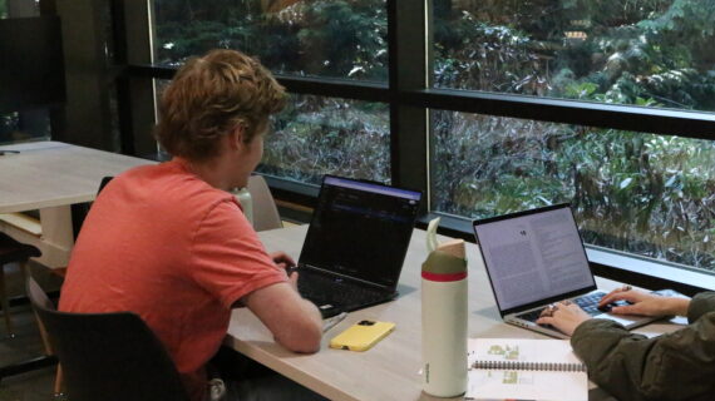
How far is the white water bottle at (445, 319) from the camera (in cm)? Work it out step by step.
Edges: (438, 217), (437, 396)
Physical size ≈ 30.9 cm
Size in the image = √((438 − 437)² + (396 − 217)²) = 179 px
Focal length ≈ 1020 px
Depth = focal length × physical size ÷ size in the image = 1020 × 30.9 ÷ 179 = 176.1 cm
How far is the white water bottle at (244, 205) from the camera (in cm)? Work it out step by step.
Edges: (237, 189), (254, 222)
Physical size ≈ 10.6 cm
Size in the image = √((254 − 237)² + (222 − 189)²) = 37 px
Depth = focal length × physical size ÷ size in the image = 1020 × 10.6 ÷ 37 = 292.2 cm
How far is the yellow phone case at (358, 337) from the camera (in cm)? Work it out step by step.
Edges: (329, 345), (395, 325)
Physical size ≈ 14.4 cm
Size in the image = √((395 − 329)² + (345 − 325)²) = 69 px
Depth = focal length × physical size ÷ size in the image = 1020 × 14.4 ÷ 69 = 212.9 cm
